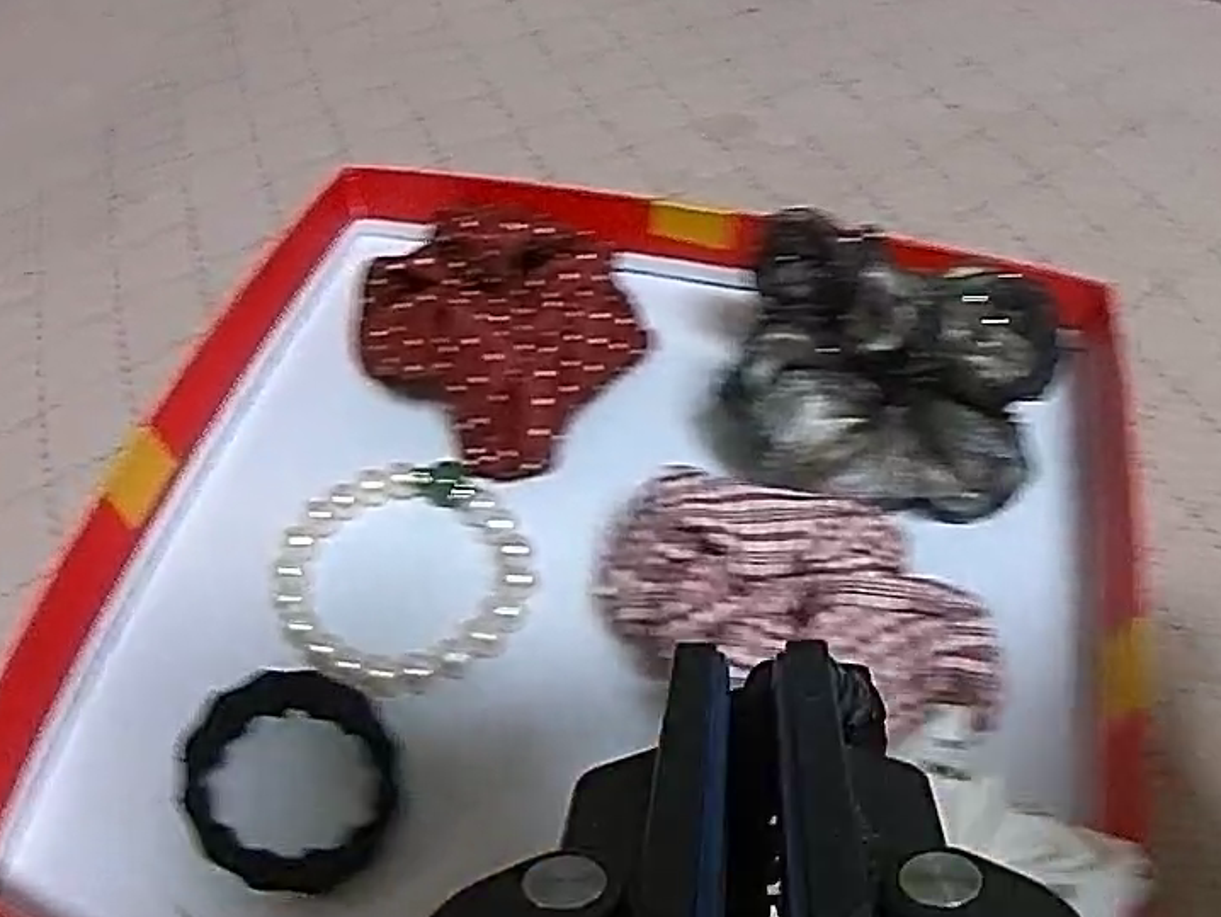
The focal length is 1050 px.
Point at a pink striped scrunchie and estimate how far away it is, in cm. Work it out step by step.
Pixel: (786, 586)
Opposite edges: (598, 552), (998, 649)
Apparent size = sqrt((998 - 598)**2 + (649 - 552)**2) = 412 px
Real size ~ 9.7 cm
Depth = focal length * real size / apparent size = 1050 * 9.7 / 412 = 24.7 cm
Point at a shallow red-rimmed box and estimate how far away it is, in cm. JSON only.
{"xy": [131, 478], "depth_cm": 25.1}
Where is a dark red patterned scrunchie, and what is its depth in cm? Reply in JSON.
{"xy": [504, 325], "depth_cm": 28.0}
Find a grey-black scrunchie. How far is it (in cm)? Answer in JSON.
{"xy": [878, 371], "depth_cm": 26.3}
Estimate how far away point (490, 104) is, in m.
0.418
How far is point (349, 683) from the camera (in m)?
0.236
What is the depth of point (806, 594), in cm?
22.9
